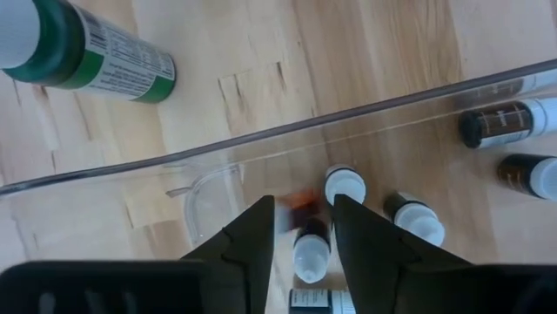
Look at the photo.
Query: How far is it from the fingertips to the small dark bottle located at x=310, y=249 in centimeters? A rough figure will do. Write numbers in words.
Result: Three centimetres
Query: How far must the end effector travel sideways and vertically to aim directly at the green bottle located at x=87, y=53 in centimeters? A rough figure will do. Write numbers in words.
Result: Nine centimetres left, six centimetres up
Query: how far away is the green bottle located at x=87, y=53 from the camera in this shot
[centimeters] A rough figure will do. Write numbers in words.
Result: Eleven centimetres
